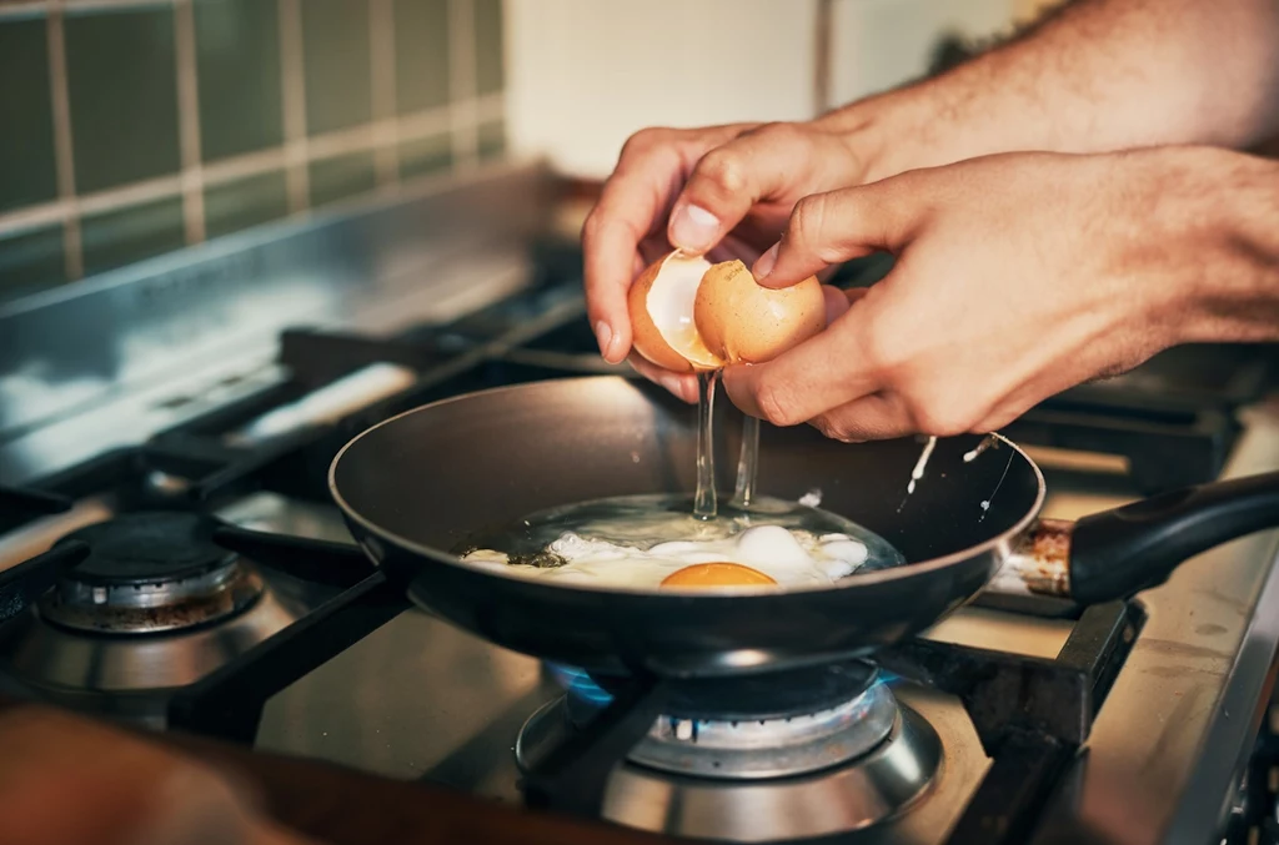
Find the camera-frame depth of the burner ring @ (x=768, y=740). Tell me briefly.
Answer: 65cm.
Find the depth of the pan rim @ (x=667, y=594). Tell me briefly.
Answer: 59cm.
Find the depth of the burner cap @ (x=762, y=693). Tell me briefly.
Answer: 66cm.
